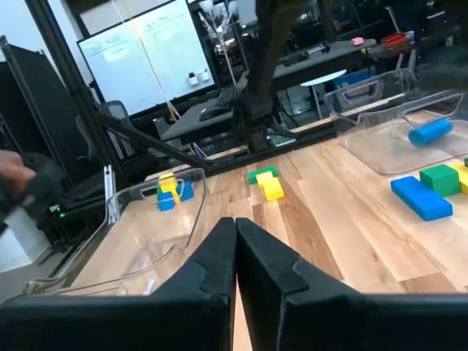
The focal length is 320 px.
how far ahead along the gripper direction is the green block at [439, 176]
26.5 cm
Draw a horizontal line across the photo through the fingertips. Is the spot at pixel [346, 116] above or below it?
Above
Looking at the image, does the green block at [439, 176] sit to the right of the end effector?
Yes
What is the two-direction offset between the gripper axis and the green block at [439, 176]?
Right: 27.0 cm; down: 8.1 cm
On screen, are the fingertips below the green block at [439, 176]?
Yes
